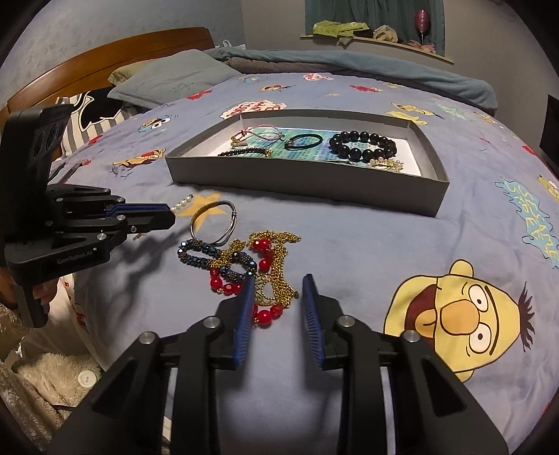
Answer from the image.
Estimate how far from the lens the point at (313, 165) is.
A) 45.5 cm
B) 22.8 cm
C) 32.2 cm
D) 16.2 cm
D
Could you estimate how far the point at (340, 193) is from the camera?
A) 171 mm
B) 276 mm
A
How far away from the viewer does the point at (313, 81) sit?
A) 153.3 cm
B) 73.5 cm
B
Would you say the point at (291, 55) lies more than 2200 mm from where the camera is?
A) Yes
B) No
B
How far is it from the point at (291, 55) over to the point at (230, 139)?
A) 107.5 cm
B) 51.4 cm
A
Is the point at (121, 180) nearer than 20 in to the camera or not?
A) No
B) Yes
B
